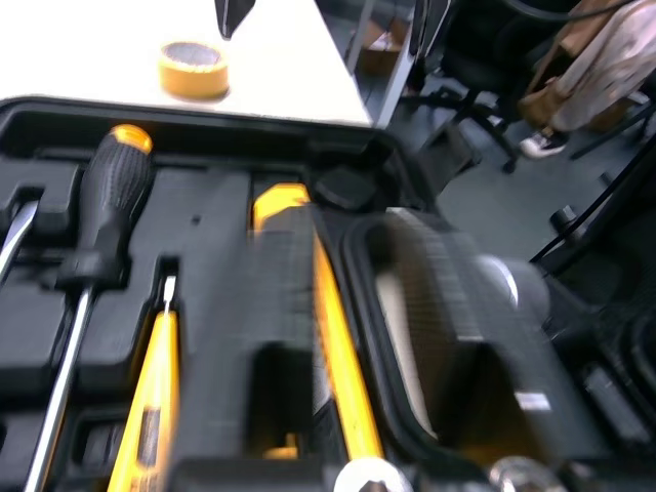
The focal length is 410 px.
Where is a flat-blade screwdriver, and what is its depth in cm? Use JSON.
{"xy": [117, 179], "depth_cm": 17.7}
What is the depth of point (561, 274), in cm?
35.9
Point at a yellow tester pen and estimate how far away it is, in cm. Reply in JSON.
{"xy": [141, 460], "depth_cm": 9.8}
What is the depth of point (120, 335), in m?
0.129
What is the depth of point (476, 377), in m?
0.065
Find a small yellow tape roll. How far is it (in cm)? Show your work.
Pixel: (203, 71)
Opposite edges: (159, 69), (227, 69)
Apparent size = 227 - 159 = 68 px
Actual size ≈ 4.8 cm
Distance = focal length · actual size / apparent size = 410 · 4.8 / 68 = 28.9 cm
